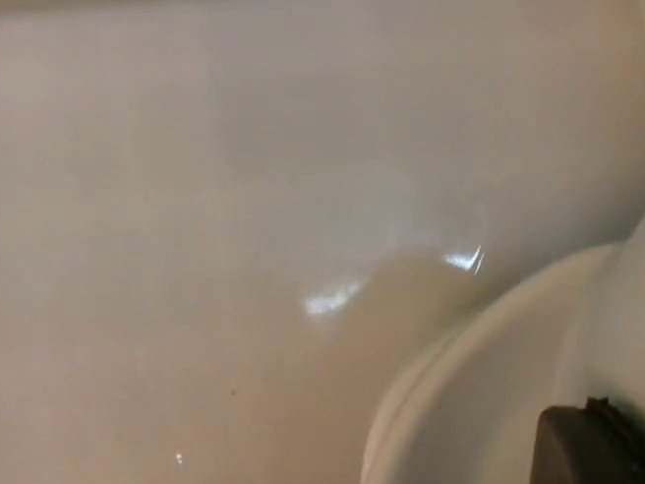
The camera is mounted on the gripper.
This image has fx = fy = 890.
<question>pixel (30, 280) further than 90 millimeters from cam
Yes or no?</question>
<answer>yes</answer>
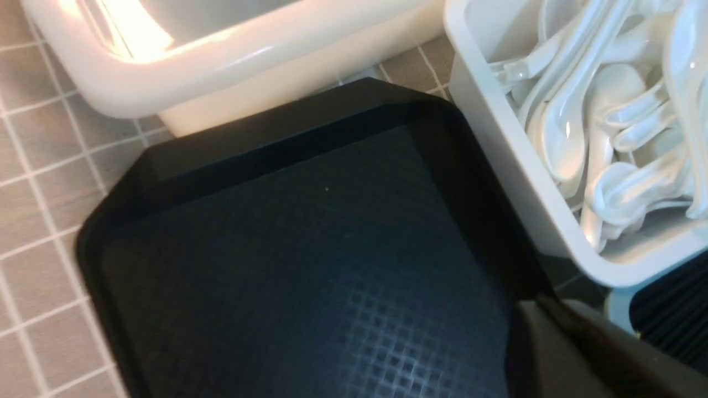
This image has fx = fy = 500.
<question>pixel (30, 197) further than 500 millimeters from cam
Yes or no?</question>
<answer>no</answer>
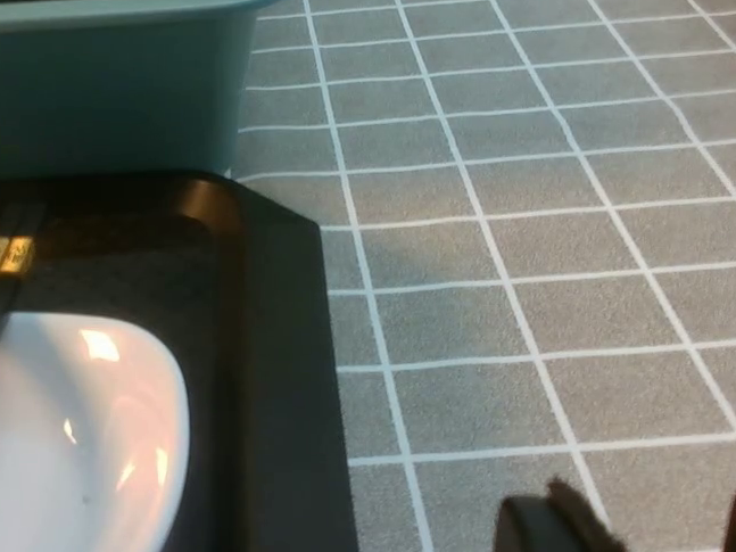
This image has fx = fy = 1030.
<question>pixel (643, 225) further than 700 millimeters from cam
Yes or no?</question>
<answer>no</answer>
